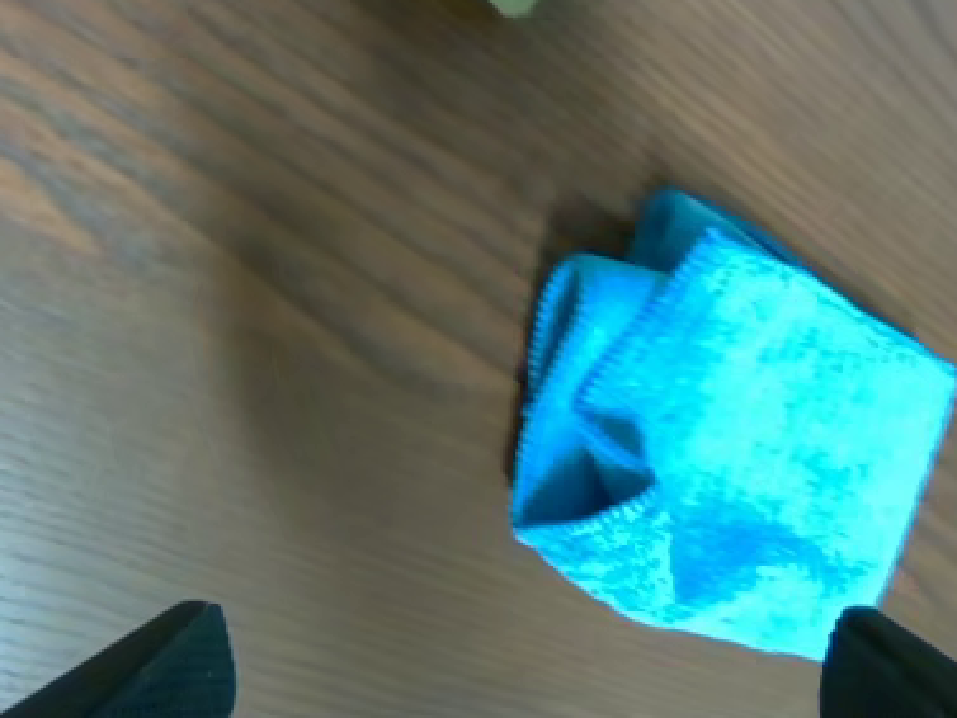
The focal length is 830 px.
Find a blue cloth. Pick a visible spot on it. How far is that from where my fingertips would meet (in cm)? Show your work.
Where the fingertips would meet: at (511, 646), depth ~ 9.5 cm
Blue cloth: at (734, 417), depth ~ 25.4 cm
Ahead = object depth - fingertip depth = 25.4 - 9.5 = 15.9 cm
Right of the fingertips ~ 6.7 cm
Down from the fingertips ~ -1.4 cm
Total distance = sqrt(ahead**2 + right**2 + down**2) = sqrt(15.9**2 + 6.7**2 + (-1.4)**2) = 17.3 cm
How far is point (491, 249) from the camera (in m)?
0.25
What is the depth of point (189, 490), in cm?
21.2
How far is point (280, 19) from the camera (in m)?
0.22
